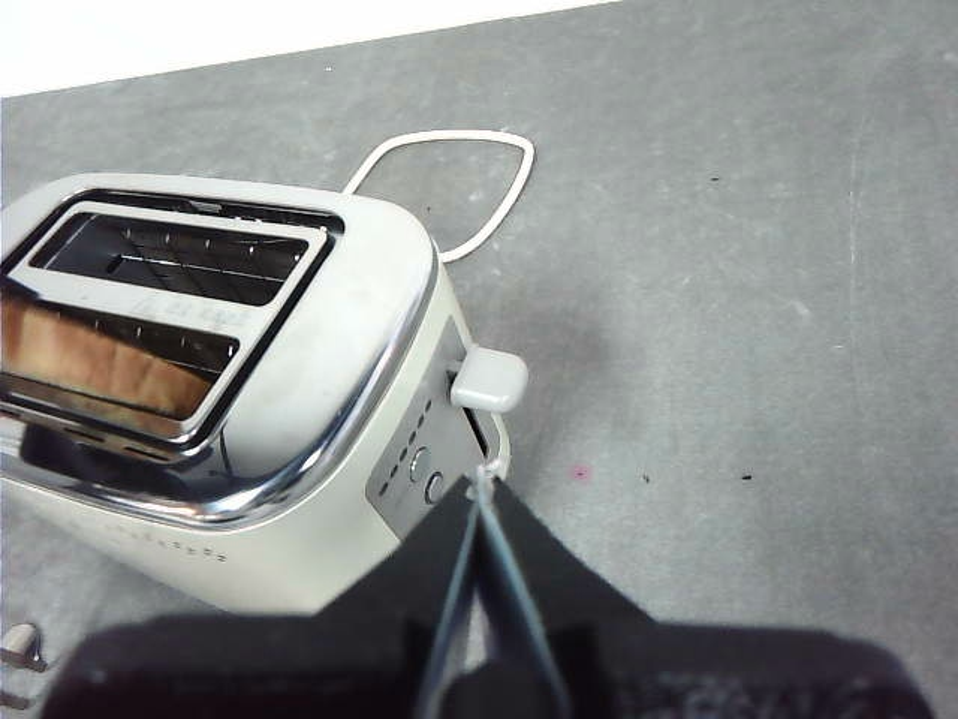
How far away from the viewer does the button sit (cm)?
28.1
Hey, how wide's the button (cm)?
2.8
